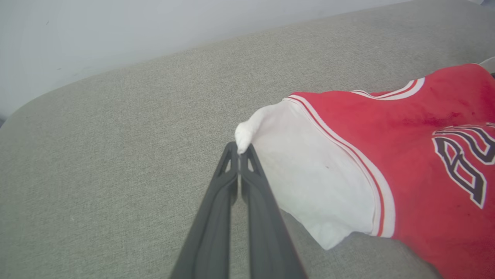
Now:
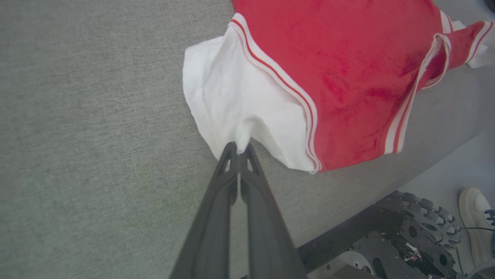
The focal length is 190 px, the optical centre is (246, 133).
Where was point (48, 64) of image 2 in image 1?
[167, 237]
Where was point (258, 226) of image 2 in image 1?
on the gripper
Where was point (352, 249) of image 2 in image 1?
out of view
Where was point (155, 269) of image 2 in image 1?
out of view
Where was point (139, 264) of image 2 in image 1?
out of view
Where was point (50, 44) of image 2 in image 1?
[167, 217]
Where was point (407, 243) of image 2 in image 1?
out of view
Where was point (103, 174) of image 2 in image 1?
out of view
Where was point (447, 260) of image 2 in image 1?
out of view
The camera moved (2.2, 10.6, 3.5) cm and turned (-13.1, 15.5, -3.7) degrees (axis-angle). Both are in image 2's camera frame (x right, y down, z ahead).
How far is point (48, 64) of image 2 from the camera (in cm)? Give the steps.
Match in image 1: (167, 237)
Lens distortion: too large to triangulate
Depth: about 13.5 cm
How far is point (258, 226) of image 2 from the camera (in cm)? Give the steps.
Match in image 1: it moves with the camera, so can't triangulate
Depth: about 6.2 cm
